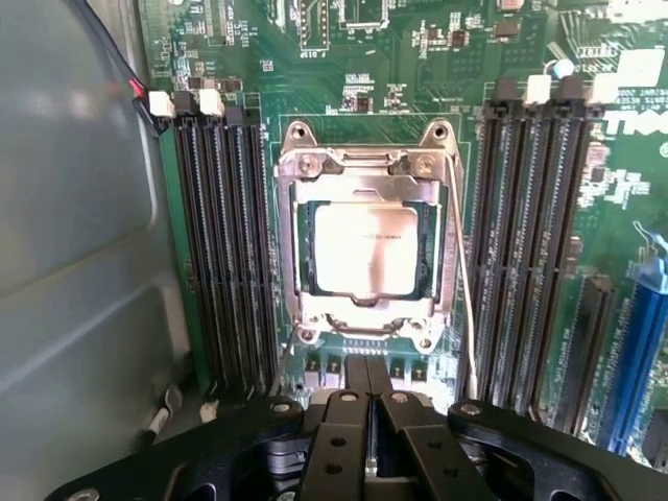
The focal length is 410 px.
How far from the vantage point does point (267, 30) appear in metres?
0.158

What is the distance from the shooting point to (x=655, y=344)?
16.7 centimetres

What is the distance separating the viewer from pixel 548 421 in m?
0.197

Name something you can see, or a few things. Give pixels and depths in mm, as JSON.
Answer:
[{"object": "green motherboard", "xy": [397, 63], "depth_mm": 154}, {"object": "metal-framed socket", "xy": [365, 168], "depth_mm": 164}, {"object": "cpu", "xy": [365, 247], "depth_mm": 173}]

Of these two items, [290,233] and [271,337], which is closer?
[290,233]

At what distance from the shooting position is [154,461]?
81 mm

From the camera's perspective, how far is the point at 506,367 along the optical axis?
7.38 inches

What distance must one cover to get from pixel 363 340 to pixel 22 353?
0.133 meters

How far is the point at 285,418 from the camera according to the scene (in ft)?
0.326

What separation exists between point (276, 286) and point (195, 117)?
82 mm

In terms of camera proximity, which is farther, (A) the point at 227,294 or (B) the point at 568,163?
(A) the point at 227,294

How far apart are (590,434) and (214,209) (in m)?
0.208

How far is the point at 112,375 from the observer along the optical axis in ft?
0.542

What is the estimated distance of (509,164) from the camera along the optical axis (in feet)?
0.517

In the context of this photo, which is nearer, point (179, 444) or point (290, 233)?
point (179, 444)

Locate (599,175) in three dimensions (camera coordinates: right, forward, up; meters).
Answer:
(0.103, 0.157, 0.031)

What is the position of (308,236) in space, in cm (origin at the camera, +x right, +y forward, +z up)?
(-1.1, 17.9, 0.8)

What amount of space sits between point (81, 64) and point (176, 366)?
0.473 feet
